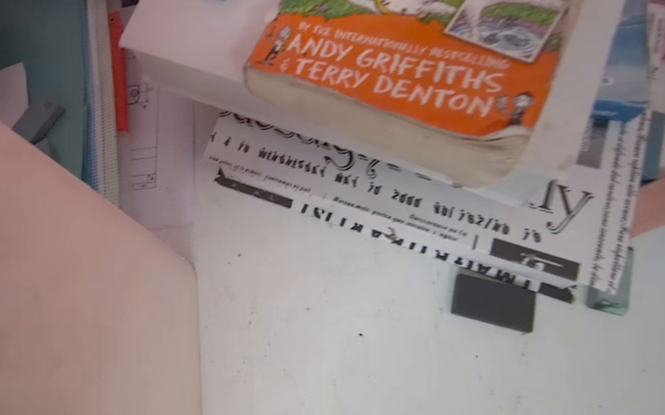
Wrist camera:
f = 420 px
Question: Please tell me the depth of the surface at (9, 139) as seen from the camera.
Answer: 11.1 cm

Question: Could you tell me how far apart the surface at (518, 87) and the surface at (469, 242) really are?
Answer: 10.2 cm

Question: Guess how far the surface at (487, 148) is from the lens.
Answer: 19.7 cm

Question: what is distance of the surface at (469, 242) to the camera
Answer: 28.1 cm

